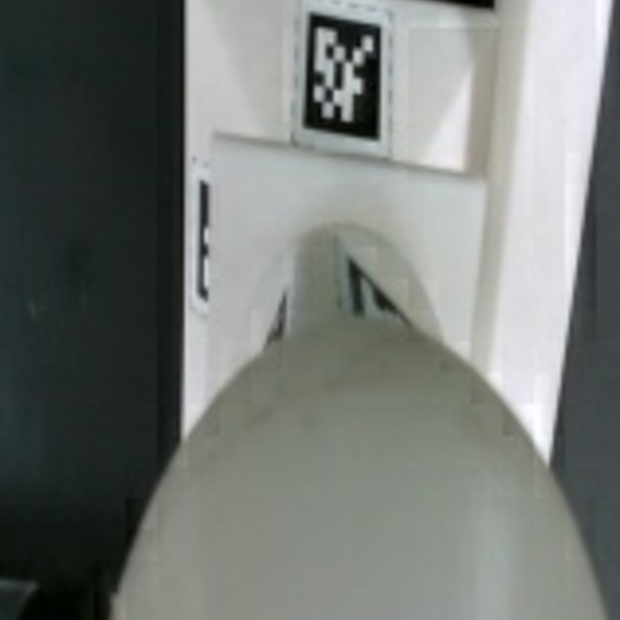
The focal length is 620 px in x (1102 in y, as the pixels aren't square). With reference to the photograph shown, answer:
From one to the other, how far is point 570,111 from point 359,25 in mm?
57

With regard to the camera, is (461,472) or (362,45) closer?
(461,472)

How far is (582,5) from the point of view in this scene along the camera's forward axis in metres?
0.149

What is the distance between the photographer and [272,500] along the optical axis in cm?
6.3

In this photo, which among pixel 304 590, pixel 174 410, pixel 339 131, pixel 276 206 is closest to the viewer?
pixel 304 590

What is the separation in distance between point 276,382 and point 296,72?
106 millimetres

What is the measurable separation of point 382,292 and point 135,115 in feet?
0.325

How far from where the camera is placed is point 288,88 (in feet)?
0.544

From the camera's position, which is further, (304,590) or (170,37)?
(170,37)

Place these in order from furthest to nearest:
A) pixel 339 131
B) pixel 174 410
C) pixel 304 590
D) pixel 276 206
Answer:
1. pixel 174 410
2. pixel 339 131
3. pixel 276 206
4. pixel 304 590

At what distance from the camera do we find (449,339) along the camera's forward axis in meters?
0.131

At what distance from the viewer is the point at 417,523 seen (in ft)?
0.204

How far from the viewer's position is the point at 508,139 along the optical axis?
6.30 inches

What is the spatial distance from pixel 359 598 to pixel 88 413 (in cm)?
16.0

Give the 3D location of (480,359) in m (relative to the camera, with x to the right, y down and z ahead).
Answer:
(0.048, 0.008, 0.172)

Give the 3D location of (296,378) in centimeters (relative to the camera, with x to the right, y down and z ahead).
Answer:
(-0.1, 0.4, 6.8)

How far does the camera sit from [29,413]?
202 millimetres

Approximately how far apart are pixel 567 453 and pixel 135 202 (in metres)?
0.148

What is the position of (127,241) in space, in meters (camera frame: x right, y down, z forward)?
(-0.055, -0.012, 0.192)

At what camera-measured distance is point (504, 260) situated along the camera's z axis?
0.161m

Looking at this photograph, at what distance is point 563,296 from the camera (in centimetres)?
16.3

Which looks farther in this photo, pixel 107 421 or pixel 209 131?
pixel 107 421
